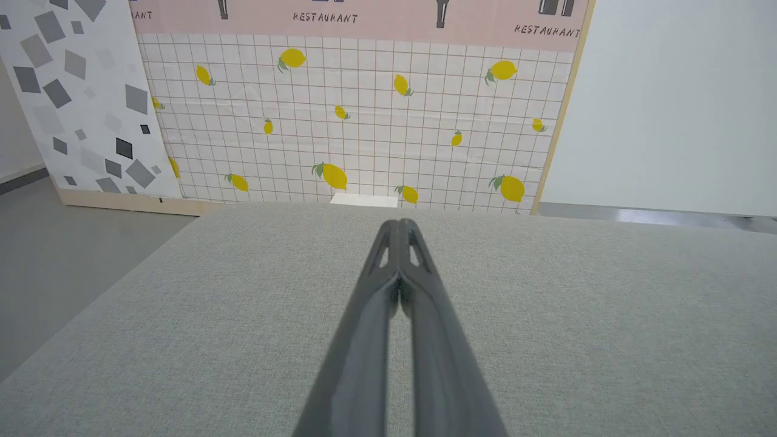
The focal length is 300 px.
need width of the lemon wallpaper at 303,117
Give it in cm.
46.8 cm
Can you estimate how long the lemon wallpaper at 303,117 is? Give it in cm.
126.4 cm
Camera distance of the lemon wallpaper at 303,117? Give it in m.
0.922 m
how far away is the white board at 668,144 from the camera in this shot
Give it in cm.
104.3 cm
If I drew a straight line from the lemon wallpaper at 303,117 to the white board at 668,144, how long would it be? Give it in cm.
129.2 cm
